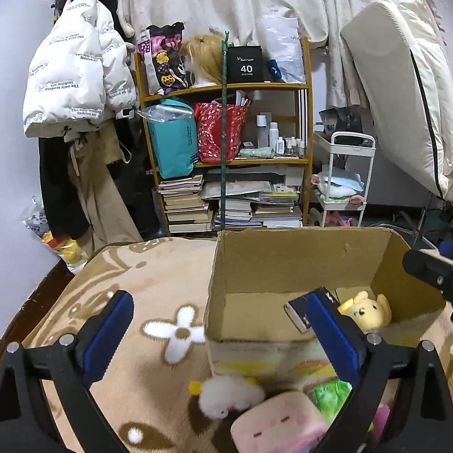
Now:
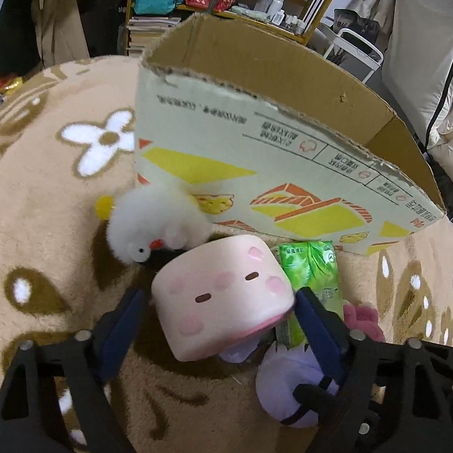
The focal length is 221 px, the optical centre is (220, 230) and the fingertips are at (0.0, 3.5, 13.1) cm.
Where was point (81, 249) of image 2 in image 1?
[179, 412]
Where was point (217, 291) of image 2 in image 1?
[266, 429]
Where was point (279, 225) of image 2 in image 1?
[314, 375]
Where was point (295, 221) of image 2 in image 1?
[323, 370]
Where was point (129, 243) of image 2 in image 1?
[214, 410]
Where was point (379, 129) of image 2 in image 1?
[382, 258]
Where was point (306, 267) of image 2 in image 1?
[335, 397]
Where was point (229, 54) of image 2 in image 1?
[254, 256]
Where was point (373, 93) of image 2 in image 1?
[370, 230]
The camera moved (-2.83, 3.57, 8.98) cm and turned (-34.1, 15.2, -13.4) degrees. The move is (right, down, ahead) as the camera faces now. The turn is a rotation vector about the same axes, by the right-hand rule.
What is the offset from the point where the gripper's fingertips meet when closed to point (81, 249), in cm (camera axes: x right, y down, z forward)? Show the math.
Match in image 1: (179, 412)
Lens distortion: significant, but it mostly cancels in the depth
With the camera's turn undone = (179, 412) rotated by (34.1, -15.2, 13.4) degrees = (108, 241)
Shift in x = 108 - 81 = 27 px
Pixels from centre = 108 - 220 = -112 px
Depth = (focal length * move right - pixels from centre * move ahead) / shift = (221 * (-2.83) - (-112) * 8.98) / 27 = (-625.43 - (-1005.76)) / 27 = 380.33 / 27 = 14.1 cm
Right of the camera ≈ -10.4 cm
Down from the camera ≈ 1.4 cm
From the fingertips = (right, down, depth) - fingertips = (-10.4, 1.4, 14.1) - (0.0, 3.5, 13.1) = (-10.4, -2.1, 1.0) cm
Would closing now pinch that exact spot? no
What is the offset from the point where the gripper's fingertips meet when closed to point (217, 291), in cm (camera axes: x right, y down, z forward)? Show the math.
Match in image 1: (266, 429)
Lens distortion: too large to triangulate
Depth by eye ≈ 9.9 cm
Right of the camera = (x - centre x) * depth / focal length = (217 - 220) * 9.9 / 221 = -0.1 cm
Down from the camera = (y - centre y) * depth / focal length = (291 - 230) * 9.9 / 221 = 2.7 cm
From the fingertips = (right, down, depth) - fingertips = (-0.1, 2.7, 9.9) - (0.0, 3.5, 13.1) = (-0.1, -0.8, -3.2) cm
Would closing now pinch that exact spot? maybe
